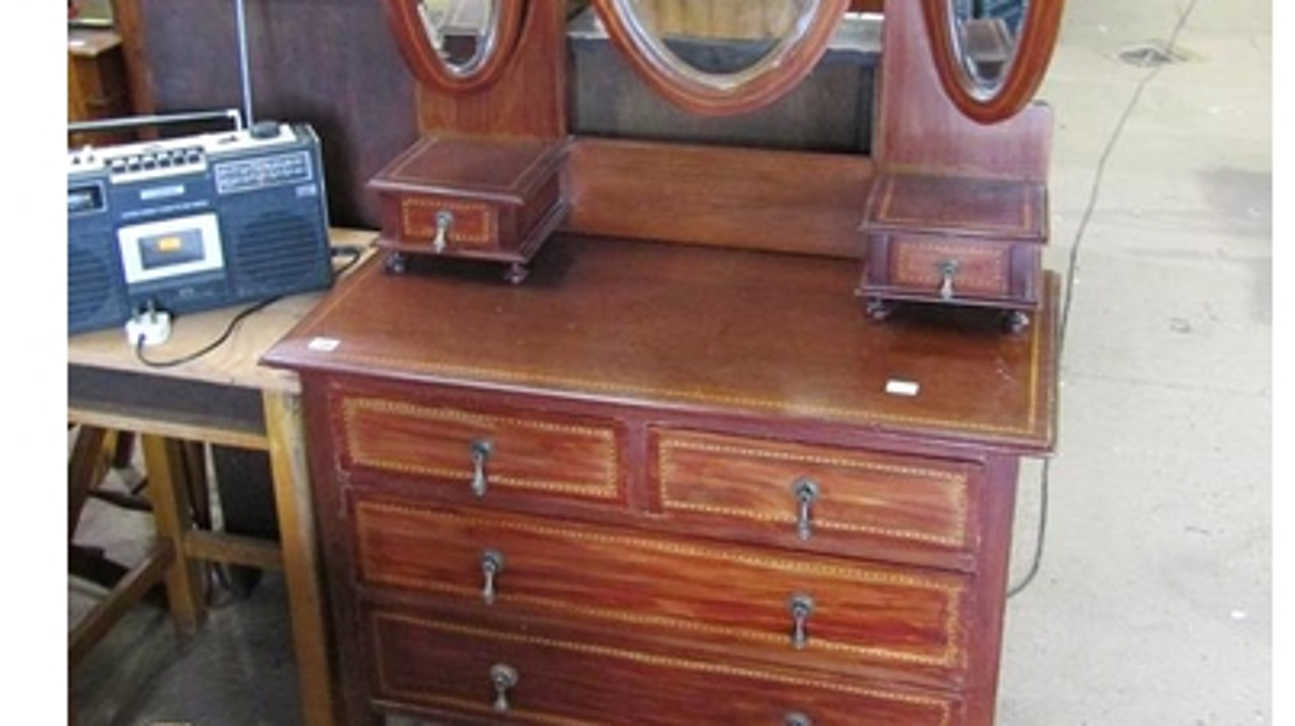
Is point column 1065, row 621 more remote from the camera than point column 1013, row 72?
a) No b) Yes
b
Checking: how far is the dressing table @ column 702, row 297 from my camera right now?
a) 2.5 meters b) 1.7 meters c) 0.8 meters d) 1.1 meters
a
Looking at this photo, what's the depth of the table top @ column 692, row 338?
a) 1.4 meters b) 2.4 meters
b
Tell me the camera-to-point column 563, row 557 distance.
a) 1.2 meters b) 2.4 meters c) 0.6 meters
b
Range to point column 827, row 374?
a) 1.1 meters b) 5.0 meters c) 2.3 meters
c
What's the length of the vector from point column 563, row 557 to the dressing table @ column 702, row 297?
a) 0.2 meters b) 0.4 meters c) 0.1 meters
b
